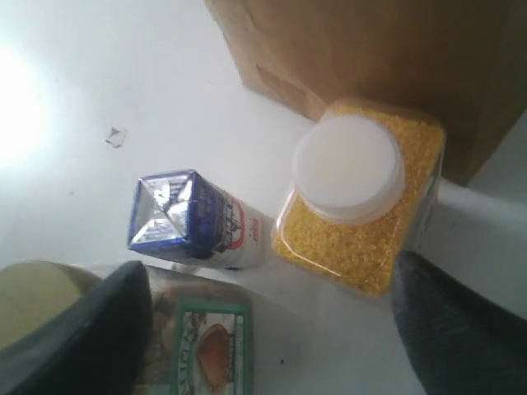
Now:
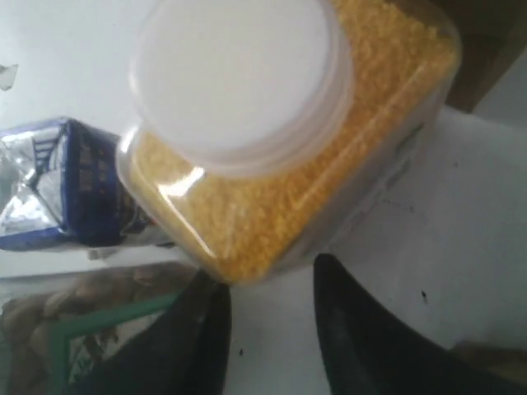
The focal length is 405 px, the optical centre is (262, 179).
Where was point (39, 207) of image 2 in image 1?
[169, 225]
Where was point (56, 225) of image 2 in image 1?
[181, 236]
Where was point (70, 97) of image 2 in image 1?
[165, 156]
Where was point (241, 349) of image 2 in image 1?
[282, 359]
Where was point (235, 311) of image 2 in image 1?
[280, 325]
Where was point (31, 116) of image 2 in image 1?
[134, 168]
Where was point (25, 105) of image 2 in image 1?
[130, 160]
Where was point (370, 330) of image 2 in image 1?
on the gripper
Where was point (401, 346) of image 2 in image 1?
on the gripper
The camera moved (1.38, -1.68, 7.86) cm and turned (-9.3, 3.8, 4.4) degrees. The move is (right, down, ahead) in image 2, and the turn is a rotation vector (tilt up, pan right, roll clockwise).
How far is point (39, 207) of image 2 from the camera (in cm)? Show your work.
Same point in image 1: (169, 225)
Lens distortion: small
Corrected for the turn = (169, 225) rotated by (9.3, -3.8, -4.4) degrees = (142, 167)
Parallax in x = 142 - 39 = 103 px
Pixels from centre = 142 - 262 = -120 px
Depth = (focal length × move right - pixels from centre × move ahead) / parallax = (405 × 1.38 - (-120) × 7.86) / 103 = (558.9 - (-943.2)) / 103 = 1502.1 / 103 = 14.6 cm
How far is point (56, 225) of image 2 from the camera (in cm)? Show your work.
Same point in image 1: (181, 236)
Lens distortion: small
Corrected for the turn = (181, 236) rotated by (9.3, -3.8, -4.4) degrees = (156, 177)
Parallax in x = 156 - 56 = 100 px
Pixels from centre = 156 - 262 = -106 px
Depth = (focal length × move right - pixels from centre × move ahead) / parallax = (405 × 1.38 - (-106) × 7.86) / 100 = (558.9 - (-833.16)) / 100 = 1392.06 / 100 = 13.9 cm
